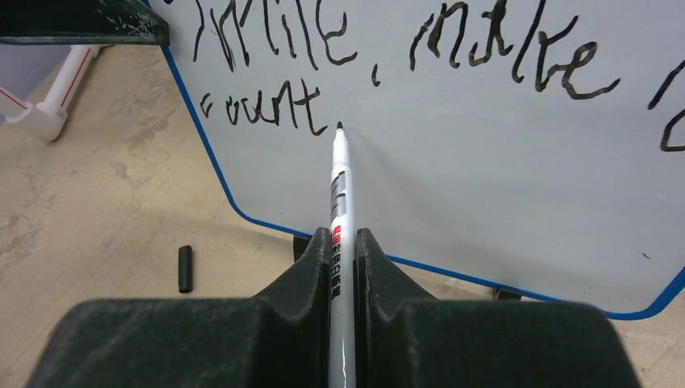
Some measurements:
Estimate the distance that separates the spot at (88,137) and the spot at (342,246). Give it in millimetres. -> I'd say 477 mm.
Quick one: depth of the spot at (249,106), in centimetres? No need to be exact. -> Somewhere near 21 cm.
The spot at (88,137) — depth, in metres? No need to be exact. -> The spot at (88,137) sits about 0.45 m away.
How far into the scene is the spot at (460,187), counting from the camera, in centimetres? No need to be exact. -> 19 cm or so.
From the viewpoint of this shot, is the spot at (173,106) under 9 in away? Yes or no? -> no
